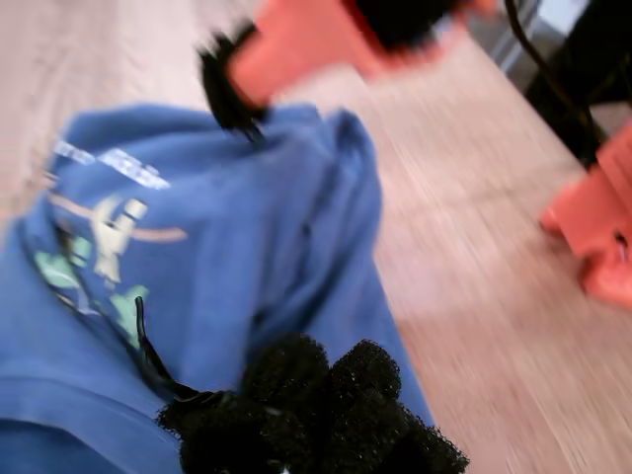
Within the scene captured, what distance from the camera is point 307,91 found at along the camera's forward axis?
0.42 meters
